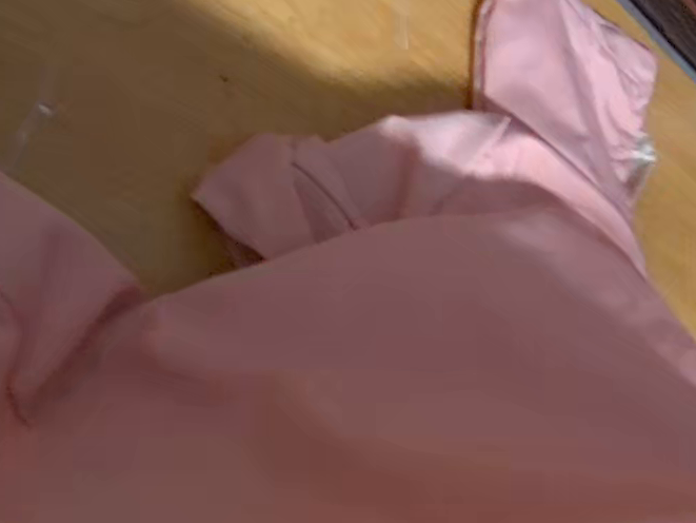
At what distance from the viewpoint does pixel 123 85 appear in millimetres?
326

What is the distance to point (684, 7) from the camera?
2.259 ft

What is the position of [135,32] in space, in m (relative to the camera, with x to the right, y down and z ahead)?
(-0.088, -0.091, 0.333)

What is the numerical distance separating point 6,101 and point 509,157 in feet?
0.830

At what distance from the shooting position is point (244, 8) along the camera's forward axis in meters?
0.372

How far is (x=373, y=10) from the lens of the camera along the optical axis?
431 millimetres

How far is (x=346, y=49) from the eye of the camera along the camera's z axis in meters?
0.413

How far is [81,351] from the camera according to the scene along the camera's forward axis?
10.79 inches

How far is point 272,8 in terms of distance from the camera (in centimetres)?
38.3

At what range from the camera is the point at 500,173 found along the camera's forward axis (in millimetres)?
409

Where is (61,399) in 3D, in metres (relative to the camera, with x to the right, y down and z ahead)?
(-0.098, 0.047, 0.261)
